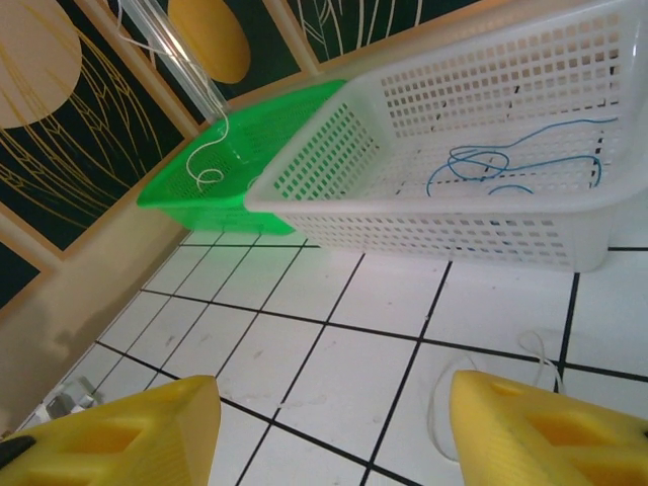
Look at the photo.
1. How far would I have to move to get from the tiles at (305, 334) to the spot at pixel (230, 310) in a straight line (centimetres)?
That's roughly 13.4 cm.
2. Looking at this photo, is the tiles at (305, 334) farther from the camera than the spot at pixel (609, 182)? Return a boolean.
True
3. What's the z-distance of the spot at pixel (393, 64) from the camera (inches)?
That's 19.2 in.
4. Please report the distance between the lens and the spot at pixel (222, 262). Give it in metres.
It's 0.576 m away.
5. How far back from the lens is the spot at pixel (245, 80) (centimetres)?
I'd estimate 75.4 cm.
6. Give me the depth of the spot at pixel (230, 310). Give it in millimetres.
482 mm from the camera.
